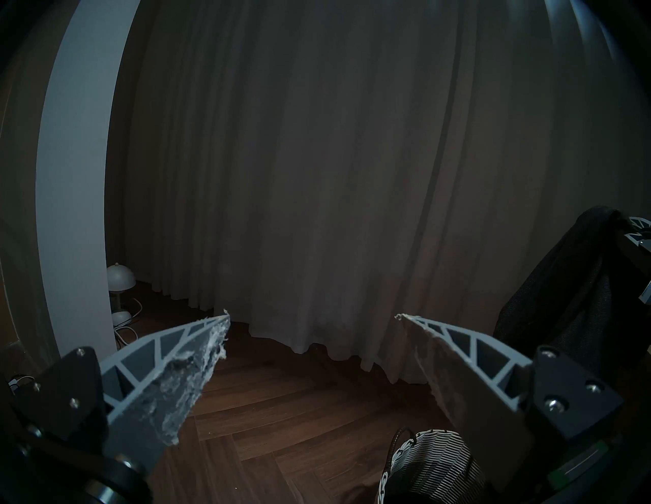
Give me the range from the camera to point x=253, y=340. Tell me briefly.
The camera is separated from point x=253, y=340 by 49.7 in.

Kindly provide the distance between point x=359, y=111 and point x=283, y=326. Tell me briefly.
From point x=359, y=111 to point x=283, y=326 it is 42.8 in.

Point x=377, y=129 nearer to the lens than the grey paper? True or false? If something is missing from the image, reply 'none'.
none

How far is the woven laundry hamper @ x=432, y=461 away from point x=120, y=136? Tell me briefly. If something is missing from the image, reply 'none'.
The distance from the woven laundry hamper @ x=432, y=461 to point x=120, y=136 is 80.4 in.

